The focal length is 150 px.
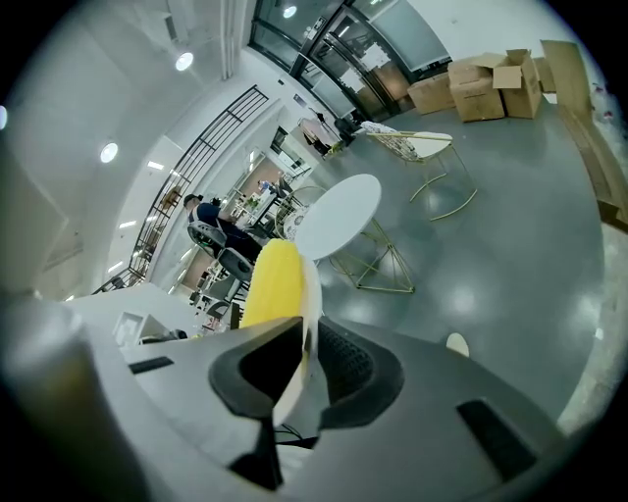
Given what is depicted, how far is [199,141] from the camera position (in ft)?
10.766

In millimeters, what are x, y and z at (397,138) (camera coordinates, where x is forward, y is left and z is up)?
(587, -423, 545)

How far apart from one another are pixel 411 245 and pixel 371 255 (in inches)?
12.95

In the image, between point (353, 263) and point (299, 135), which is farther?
point (299, 135)

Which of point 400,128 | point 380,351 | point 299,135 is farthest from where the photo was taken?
point 299,135

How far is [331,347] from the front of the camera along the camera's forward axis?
8.8 cm

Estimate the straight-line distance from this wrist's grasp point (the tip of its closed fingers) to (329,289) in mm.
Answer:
1258

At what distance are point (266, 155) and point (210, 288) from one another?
5.425m

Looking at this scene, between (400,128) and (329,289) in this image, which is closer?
(329,289)

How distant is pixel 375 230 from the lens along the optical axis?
128.9 cm

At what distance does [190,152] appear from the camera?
327.9 centimetres

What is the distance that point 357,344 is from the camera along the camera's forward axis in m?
0.069

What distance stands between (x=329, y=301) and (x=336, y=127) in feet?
14.578

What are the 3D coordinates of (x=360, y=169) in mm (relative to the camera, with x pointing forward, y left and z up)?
(2342, -817, 1358)

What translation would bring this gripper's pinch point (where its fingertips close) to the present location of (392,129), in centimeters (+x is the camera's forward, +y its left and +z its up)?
(46.2, -39.4, 63.3)

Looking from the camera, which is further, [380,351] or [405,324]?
[405,324]

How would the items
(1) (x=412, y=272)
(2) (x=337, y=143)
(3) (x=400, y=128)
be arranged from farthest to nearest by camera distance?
(2) (x=337, y=143), (3) (x=400, y=128), (1) (x=412, y=272)

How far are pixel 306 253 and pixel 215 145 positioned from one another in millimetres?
5264

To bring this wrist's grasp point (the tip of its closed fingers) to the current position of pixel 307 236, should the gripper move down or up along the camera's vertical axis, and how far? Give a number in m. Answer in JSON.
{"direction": "up", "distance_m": 0.104}

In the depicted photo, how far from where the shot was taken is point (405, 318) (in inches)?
28.66

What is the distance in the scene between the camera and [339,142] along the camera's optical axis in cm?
367.1

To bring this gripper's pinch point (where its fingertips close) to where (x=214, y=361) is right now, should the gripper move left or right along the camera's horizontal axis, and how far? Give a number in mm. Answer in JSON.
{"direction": "left", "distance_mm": 35}

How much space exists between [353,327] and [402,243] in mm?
1131

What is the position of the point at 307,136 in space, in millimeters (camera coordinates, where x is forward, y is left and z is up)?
(3930, 177, 3382)

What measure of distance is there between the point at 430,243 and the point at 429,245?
0.053 feet

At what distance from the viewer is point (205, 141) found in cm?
337.7

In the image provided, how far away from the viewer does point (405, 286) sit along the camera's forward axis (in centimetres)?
82.5
